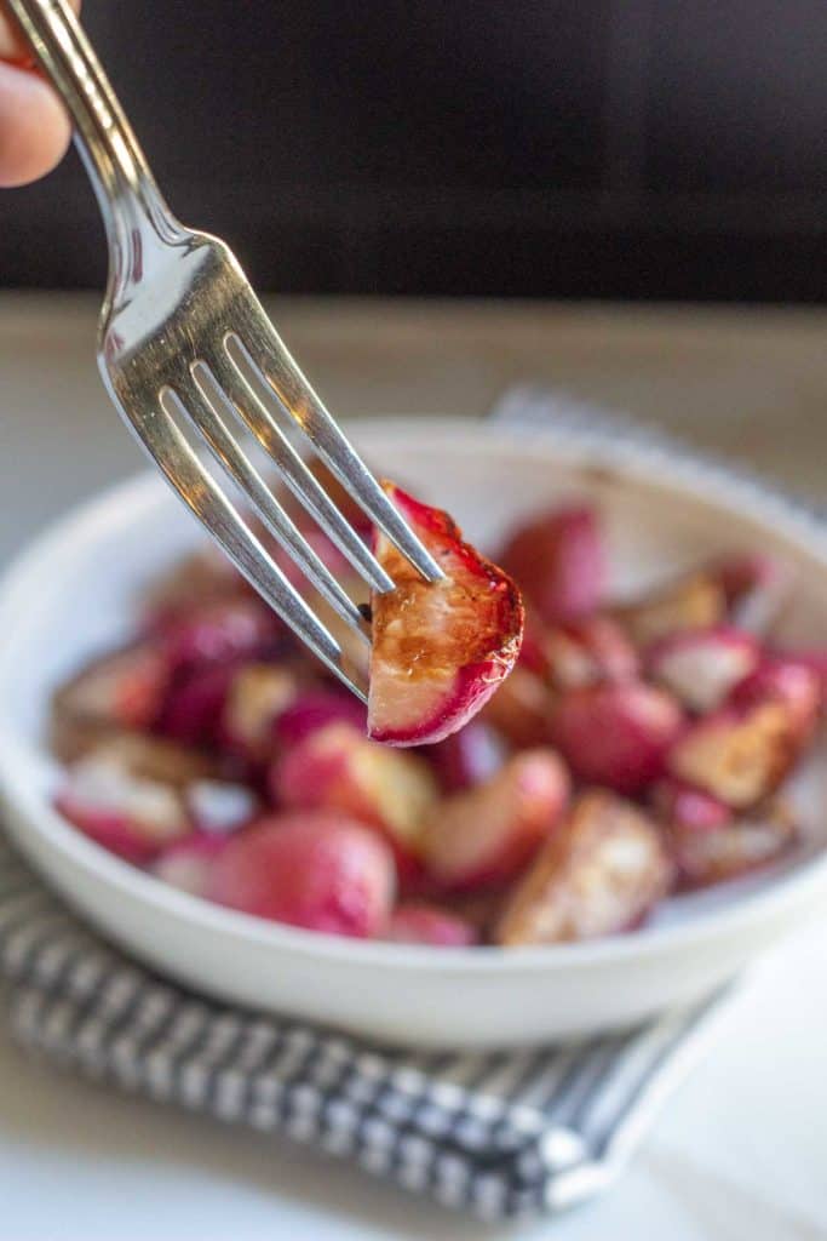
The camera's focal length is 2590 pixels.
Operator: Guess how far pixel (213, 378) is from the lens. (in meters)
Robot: Around 0.363 meters
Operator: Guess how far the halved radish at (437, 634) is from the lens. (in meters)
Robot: Around 0.341 meters
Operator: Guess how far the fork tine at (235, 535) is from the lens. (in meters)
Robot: Around 0.348 meters
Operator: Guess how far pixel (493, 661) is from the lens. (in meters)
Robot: Around 0.334 meters
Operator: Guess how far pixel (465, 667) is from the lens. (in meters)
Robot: Around 0.335 meters
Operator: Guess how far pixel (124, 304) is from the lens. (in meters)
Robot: Around 0.365 meters
